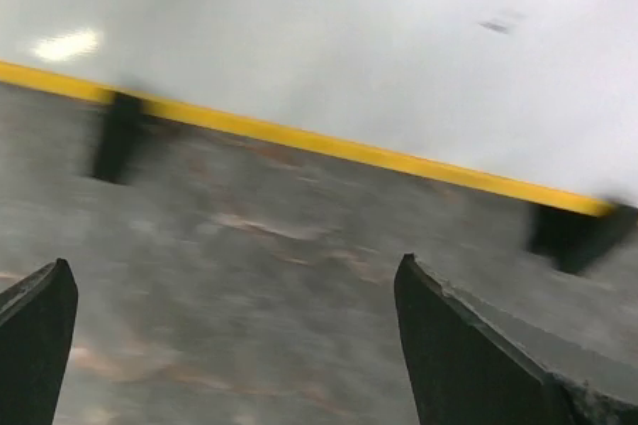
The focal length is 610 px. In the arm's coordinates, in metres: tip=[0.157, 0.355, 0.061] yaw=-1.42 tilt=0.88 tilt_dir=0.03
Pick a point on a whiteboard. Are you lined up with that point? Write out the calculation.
Whiteboard: pixel (438, 36)
Going straight down, the gripper lands at: (213, 253)
Gap right in the image ≈ 0.051 m
Gap up in the image ≈ 0.060 m
Image right, in the arm's axes = (cos(yaw), sin(yaw)) = (cos(-1.42), sin(-1.42)) = (0.150, -0.989)
Image up, in the arm's axes = (-sin(yaw), cos(yaw)) = (0.989, 0.150)
Move = gap right × image right + gap up × image up = 0.051 × (0.150, -0.989) + 0.060 × (0.989, 0.150) = (0.067, -0.041) m
Target = tip + move = (0.157, 0.355) + (0.067, -0.041) = (0.224, 0.314) m
Distance to move = √(0.067² + (-0.041)²) = 0.079 m
Lined up (within 0.02 m)? 0.079 ≥ 0.02, so no
